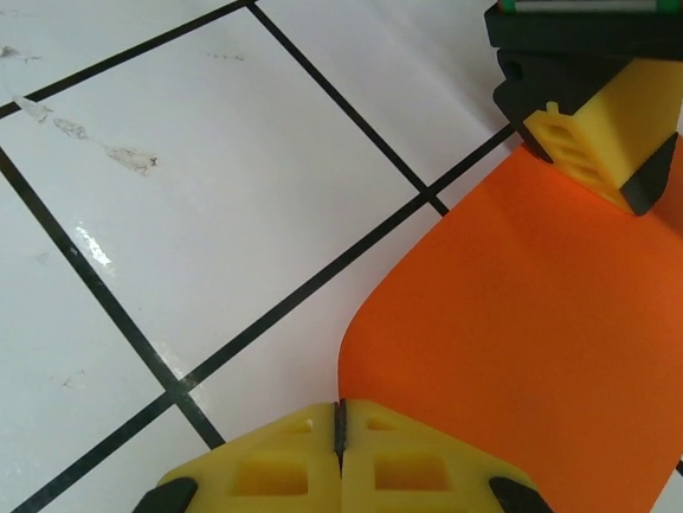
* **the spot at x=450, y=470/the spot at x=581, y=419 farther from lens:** The spot at x=581, y=419.
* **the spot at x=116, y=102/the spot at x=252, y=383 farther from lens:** The spot at x=116, y=102.
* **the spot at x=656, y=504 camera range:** 139mm.
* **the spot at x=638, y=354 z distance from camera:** 142mm.
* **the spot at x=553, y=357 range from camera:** 138mm.
